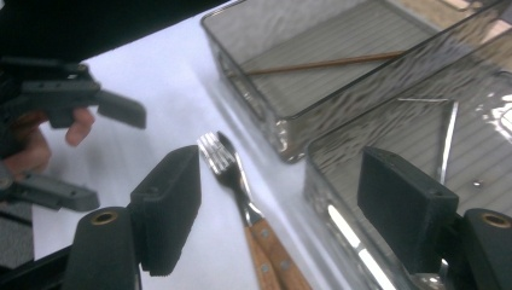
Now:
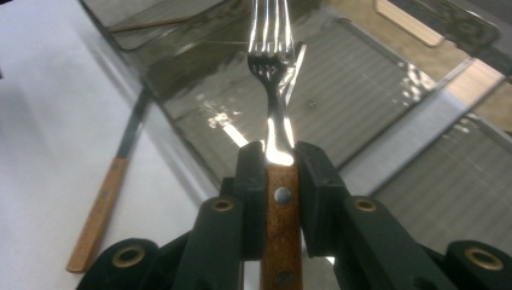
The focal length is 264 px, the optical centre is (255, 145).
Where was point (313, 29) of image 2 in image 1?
[464, 84]
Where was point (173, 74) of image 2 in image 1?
[331, 146]
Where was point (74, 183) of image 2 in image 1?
[198, 248]
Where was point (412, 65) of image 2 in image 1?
out of view
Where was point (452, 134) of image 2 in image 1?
out of view
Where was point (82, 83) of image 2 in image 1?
[203, 130]
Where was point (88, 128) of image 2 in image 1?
[211, 183]
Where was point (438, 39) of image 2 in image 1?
out of view
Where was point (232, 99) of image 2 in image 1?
hidden
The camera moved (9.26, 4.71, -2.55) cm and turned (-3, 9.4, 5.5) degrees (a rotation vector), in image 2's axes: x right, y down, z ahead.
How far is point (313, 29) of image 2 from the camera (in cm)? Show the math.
In image 1: (464, 84)
Lens distortion: small
With the camera's turn undone = (464, 84) rotated by (3, -9.4, -5.5) degrees = (397, 60)
Parallax in x = 397 - 313 = 84 px
Pixels from centre = 397 - 255 = 142 px
Depth = (focal length · move right - pixels from centre · move ahead) / parallax = (264 · 9.26 - 142 · (-2.55)) / 84 = (2444.64 - (-362.1)) / 84 = 2806.74 / 84 = 33.4 cm
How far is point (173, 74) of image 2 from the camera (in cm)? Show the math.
In image 1: (331, 146)
Lens distortion: small
With the camera's turn undone = (331, 146) rotated by (3, -9.4, -5.5) degrees = (285, 127)
Parallax in x = 285 - 173 = 112 px
Pixels from centre = 285 - 255 = 30 px
Depth = (focal length · move right - pixels from centre · move ahead) / parallax = (264 · 9.26 - 30 · (-2.55)) / 112 = (2444.64 - (-76.5)) / 112 = 2521.14 / 112 = 22.5 cm
